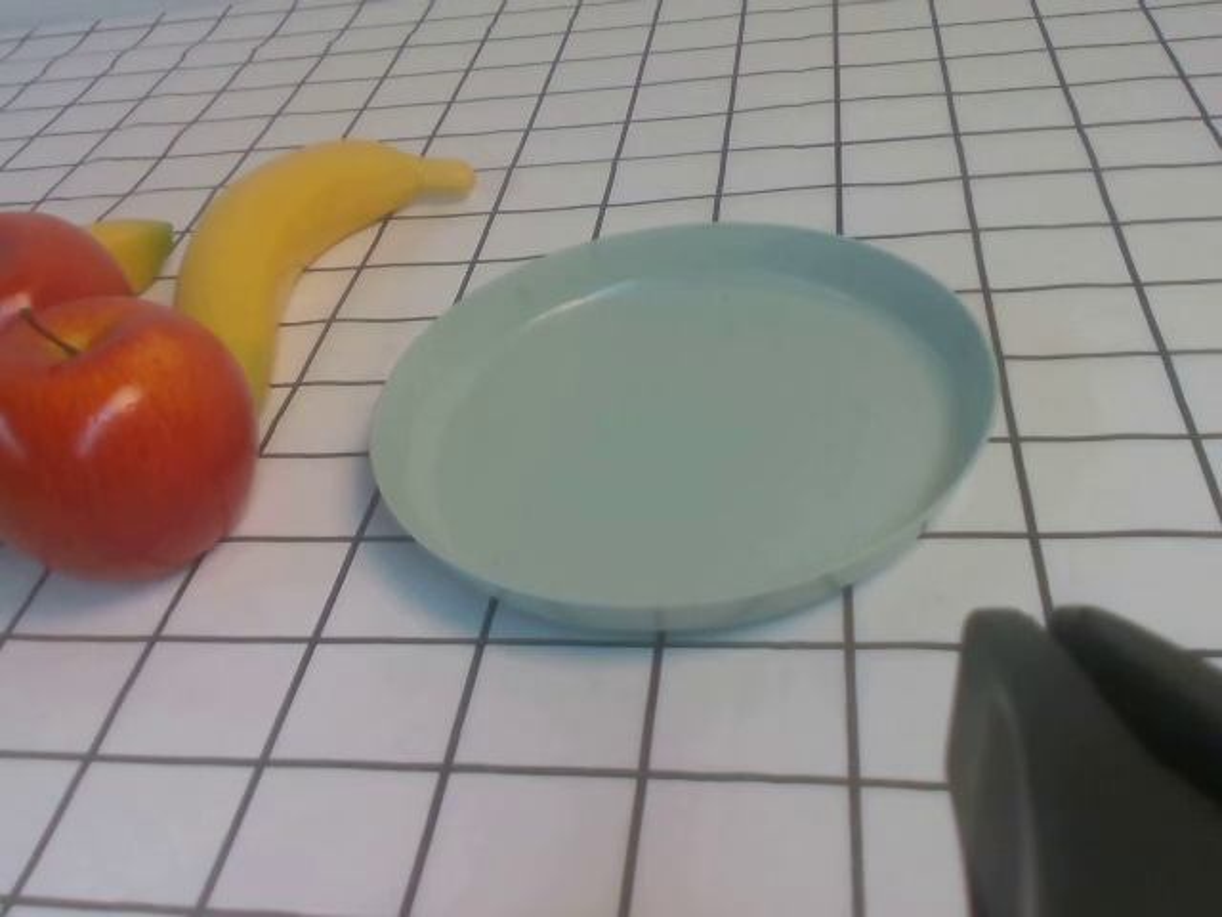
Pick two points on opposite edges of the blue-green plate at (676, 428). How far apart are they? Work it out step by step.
Physical span ≈ 18.6 cm
Opposite edges: (375, 466), (995, 388)
Span in the image = √((995 - 375)² + (466 - 388)²) = 625 px
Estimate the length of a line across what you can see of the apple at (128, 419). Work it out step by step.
Physical span ≈ 8.0 cm
Opposite edges: (128, 298), (128, 579)
Span in the image = 579 - 298 = 281 px
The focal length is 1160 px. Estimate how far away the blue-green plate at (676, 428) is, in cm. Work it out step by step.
Depth = focal length × physical span / span in the image = 1160 × 18.6 / 625 = 34.5 cm
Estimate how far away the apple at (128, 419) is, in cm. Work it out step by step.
Depth = focal length × physical span / span in the image = 1160 × 8.0 / 281 = 33.0 cm
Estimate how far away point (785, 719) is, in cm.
28.1
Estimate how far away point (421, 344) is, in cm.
39.2
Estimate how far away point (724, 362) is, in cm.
39.1
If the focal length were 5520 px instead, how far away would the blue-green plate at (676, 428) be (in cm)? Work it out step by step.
Depth = focal length × physical span / span in the image = 5520 × 18.6 / 625 = 164.3 cm
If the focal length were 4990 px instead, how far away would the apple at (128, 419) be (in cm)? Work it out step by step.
Depth = focal length × physical span / span in the image = 4990 × 8.0 / 281 = 142.1 cm
